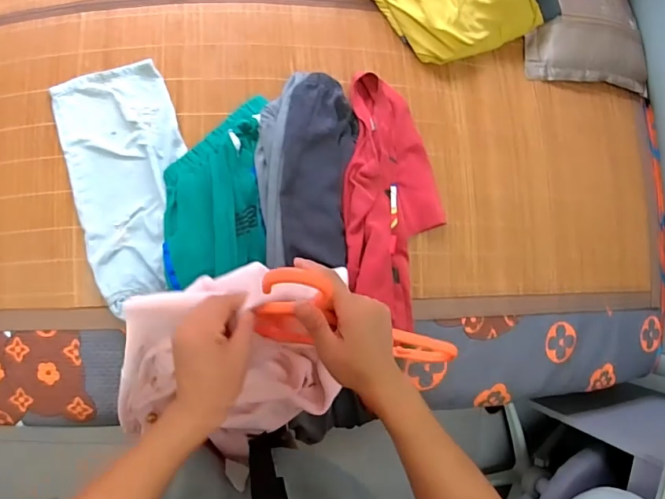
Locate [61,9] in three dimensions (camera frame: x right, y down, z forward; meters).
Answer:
(-0.464, -0.459, 0.706)

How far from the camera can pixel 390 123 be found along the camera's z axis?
815 millimetres

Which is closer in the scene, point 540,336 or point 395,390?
point 395,390

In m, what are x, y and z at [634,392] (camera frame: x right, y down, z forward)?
(0.927, 0.384, 1.194)

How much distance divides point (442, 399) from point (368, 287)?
10.65 inches

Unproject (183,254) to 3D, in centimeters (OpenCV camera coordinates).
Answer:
(-21.8, 0.6, 68.9)

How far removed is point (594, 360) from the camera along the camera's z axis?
91.8 cm

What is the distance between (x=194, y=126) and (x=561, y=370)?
0.841m

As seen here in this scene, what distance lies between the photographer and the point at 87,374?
0.686m

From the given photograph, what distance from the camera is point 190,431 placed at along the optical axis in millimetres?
370

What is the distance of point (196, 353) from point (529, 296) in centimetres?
70.7

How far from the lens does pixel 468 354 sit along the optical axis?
86.0cm

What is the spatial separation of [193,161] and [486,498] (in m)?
0.612

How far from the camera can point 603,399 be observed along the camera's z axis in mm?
1147

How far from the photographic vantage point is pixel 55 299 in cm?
68.7

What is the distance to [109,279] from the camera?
0.690 metres

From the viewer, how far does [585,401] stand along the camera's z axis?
1.123m

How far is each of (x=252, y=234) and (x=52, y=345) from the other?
37.9cm

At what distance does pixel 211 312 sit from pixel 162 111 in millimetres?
469
